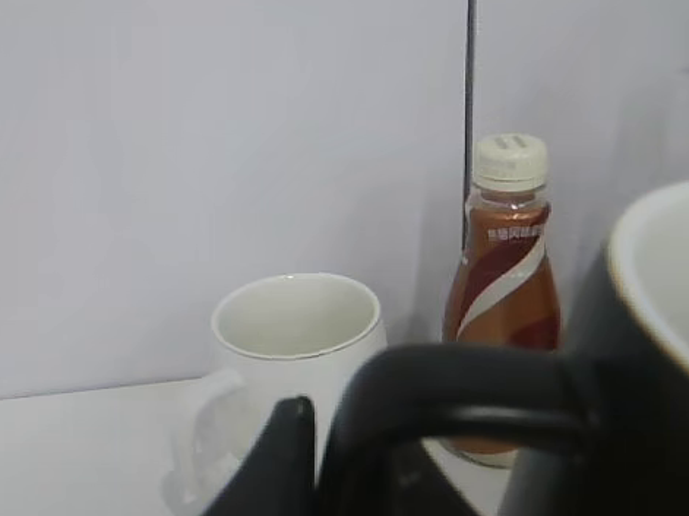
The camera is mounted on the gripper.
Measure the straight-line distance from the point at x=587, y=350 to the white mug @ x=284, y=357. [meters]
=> 0.230 m
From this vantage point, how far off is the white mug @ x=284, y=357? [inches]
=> 12.2 in
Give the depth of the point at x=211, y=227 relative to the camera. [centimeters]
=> 41.2 cm
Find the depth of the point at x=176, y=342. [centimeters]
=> 44.0 cm
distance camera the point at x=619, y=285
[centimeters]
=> 8.5 cm
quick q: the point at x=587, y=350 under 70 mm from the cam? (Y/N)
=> N
